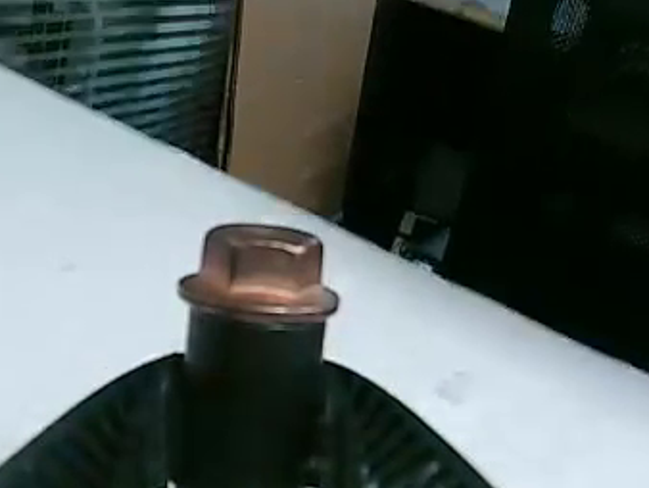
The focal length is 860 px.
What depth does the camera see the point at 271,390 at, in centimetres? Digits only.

11.9

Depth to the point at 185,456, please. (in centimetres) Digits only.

12.3

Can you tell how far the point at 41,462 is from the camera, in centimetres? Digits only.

10.3

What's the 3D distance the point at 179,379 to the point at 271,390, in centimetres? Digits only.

1.5

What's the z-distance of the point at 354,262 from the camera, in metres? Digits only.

0.468

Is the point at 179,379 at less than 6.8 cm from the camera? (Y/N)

N

